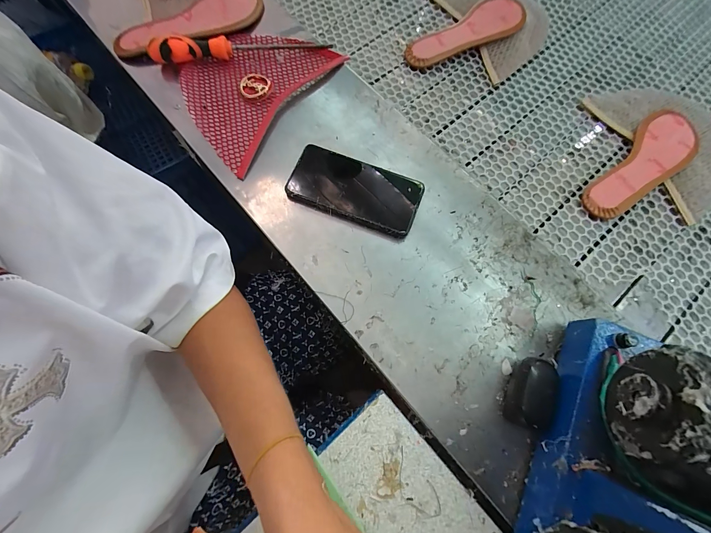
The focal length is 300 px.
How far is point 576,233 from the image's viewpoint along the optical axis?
403 mm

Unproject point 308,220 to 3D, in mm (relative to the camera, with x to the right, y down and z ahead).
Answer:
(-60, -58, 380)

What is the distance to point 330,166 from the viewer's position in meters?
0.384

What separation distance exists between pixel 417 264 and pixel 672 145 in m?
0.400

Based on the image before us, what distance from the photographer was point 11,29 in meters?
0.481

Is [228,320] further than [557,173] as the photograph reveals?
No

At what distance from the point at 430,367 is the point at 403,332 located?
0.156ft

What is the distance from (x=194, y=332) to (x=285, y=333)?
0.217 metres

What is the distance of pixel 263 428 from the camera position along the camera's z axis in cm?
20.0

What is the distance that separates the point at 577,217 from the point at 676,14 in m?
0.439

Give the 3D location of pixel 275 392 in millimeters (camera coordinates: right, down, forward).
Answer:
(-59, 93, 223)

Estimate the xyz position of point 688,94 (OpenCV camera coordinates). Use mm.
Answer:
(513, -264, 463)

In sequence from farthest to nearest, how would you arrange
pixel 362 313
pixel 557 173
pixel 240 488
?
pixel 557 173, pixel 240 488, pixel 362 313

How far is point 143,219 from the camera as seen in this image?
0.722 ft

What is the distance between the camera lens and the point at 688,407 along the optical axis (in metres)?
0.191

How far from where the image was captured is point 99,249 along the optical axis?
7.58 inches

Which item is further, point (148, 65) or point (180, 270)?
point (148, 65)

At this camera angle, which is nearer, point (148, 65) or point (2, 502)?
point (2, 502)

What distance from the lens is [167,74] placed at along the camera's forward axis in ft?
1.457

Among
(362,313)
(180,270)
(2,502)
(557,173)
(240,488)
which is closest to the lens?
(2,502)

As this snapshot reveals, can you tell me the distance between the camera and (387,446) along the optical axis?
1.031 feet

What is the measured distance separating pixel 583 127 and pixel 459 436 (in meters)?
0.469

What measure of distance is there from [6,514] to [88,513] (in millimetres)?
69
